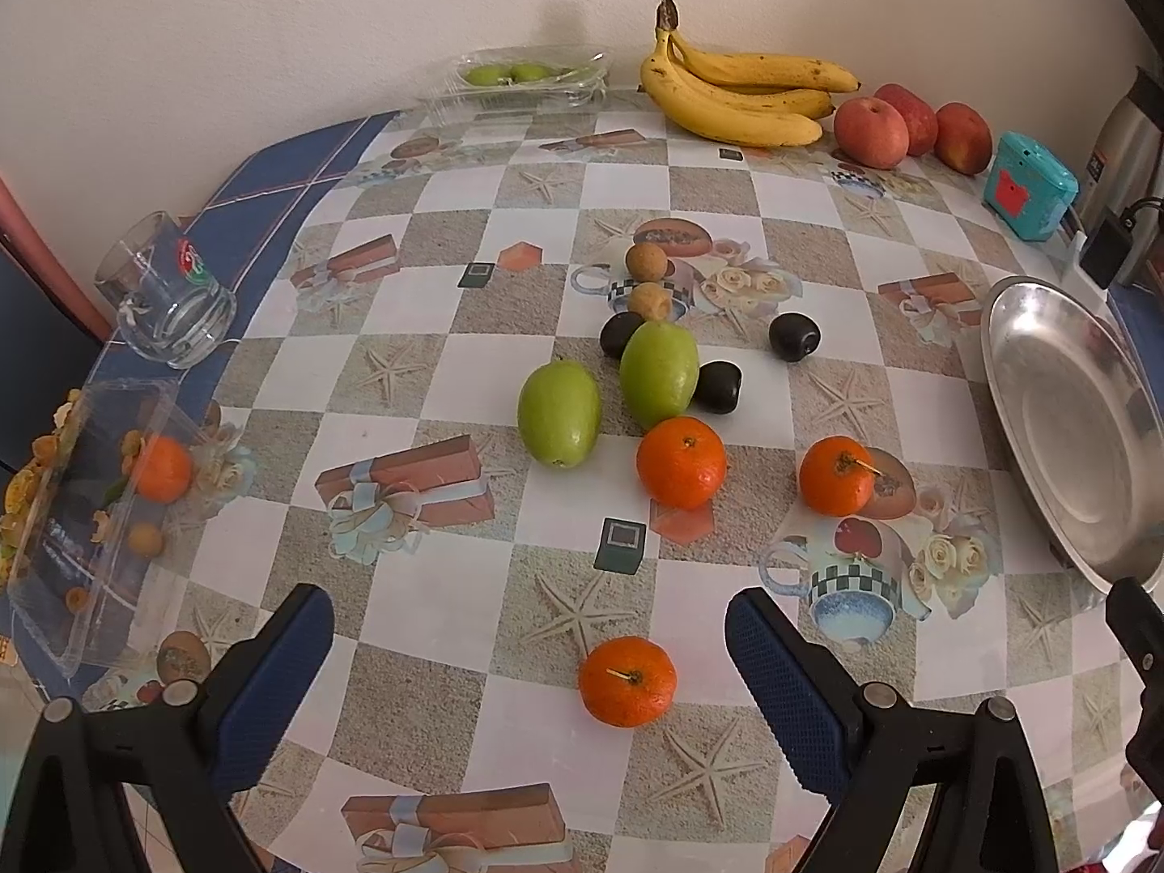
Which way the tangerine seen at (838,475) moves to reach the green fruit seen at (558,410), left or right in the image: left.
In camera directions, the orange seen at (680,453) must be moved to the green fruit seen at (558,410) by 5 cm left, 2 cm up and 2 cm forward.
